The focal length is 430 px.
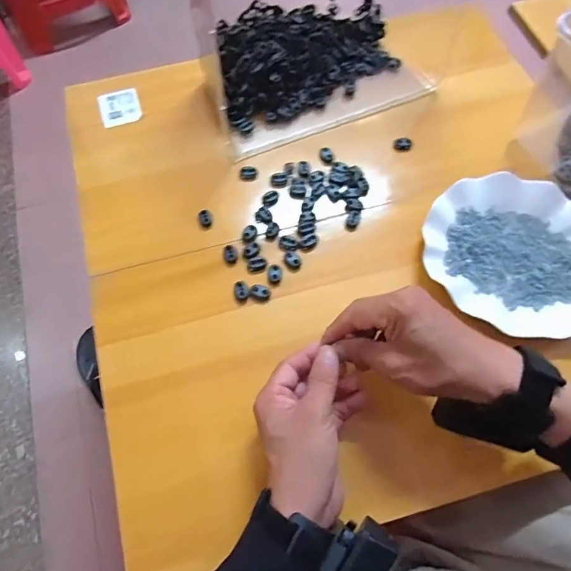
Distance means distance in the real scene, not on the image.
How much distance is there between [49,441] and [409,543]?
728mm

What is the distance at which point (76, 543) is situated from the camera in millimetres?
782

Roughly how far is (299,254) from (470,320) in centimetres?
17.7

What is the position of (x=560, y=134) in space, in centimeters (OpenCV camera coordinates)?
(31.9, -17.8, 54.6)

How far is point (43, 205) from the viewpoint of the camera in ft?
3.558

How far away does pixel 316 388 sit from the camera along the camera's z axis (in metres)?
0.339

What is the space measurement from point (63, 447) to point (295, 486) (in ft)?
2.444

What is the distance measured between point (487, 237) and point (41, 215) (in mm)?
1040

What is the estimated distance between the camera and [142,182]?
485mm

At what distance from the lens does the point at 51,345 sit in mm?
911

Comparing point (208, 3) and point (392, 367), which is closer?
point (392, 367)

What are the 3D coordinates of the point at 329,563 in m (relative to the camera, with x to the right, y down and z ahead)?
(0.029, 0.195, 0.304)

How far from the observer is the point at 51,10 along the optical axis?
1274 mm

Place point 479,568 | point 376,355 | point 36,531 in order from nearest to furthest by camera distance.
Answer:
point 376,355 → point 479,568 → point 36,531

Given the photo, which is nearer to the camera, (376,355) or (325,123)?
(376,355)

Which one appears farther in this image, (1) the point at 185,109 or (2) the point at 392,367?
(1) the point at 185,109

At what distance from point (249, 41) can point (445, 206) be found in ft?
0.999

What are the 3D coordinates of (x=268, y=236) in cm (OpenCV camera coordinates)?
(-2.1, -5.4, 47.4)

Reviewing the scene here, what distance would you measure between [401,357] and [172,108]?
0.404 m

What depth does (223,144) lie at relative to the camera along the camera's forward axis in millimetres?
513

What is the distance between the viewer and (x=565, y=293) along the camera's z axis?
17.86 inches

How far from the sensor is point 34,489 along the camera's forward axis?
2.568 feet

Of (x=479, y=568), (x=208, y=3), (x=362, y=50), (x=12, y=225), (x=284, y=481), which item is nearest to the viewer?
(x=284, y=481)
